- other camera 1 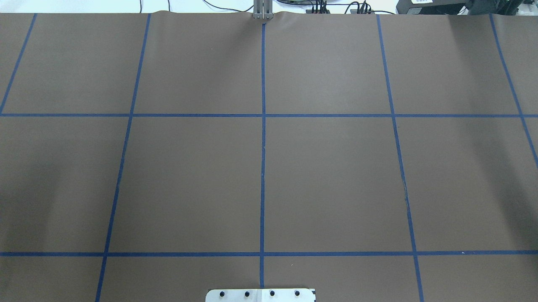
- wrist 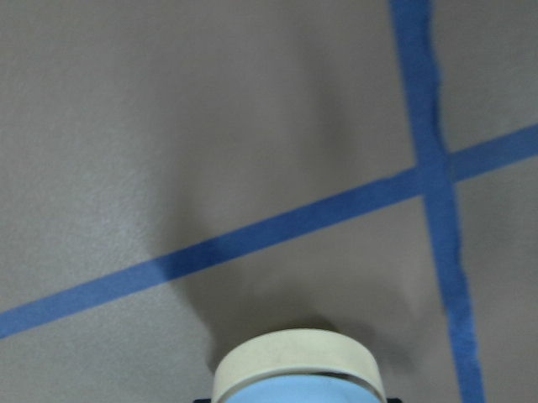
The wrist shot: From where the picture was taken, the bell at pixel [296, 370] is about 12.6 cm away.
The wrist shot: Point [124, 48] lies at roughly 11.3 cm from the camera.
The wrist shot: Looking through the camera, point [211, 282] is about 15.3 cm away.
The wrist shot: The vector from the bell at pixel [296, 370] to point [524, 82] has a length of 11.6 cm.
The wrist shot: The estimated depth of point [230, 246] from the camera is 14.6 cm.
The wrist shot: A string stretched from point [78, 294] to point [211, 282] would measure 5.2 cm.
